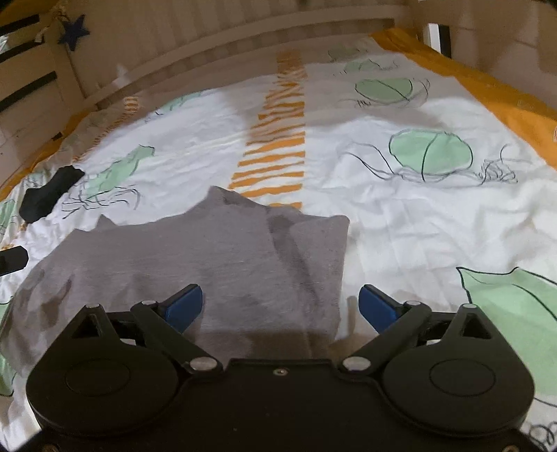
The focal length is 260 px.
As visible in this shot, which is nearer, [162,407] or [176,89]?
[162,407]

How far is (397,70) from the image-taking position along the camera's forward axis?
1.659ft

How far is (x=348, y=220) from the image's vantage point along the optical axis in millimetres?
213

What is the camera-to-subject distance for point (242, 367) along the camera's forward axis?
2.19 inches

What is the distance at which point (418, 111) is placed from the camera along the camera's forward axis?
36.6cm

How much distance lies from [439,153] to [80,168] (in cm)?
98.8

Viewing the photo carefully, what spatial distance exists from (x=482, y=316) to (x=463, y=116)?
388 millimetres

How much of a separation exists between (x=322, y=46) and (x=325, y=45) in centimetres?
1.9

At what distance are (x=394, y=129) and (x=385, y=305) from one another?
0.996 ft

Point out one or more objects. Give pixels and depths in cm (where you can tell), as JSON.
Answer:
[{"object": "cover", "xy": [400, 223], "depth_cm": 19.9}, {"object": "black cloth", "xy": [49, 193]}]

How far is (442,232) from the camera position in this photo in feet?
0.587

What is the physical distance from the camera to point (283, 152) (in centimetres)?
35.4

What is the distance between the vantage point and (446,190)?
0.688ft

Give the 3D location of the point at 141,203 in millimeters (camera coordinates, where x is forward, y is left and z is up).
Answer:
(359, 218, 39)

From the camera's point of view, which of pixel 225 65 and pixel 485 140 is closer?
pixel 485 140

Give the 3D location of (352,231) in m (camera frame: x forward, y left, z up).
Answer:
(0.211, -0.058, -0.002)

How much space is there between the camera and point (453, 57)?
0.590 m
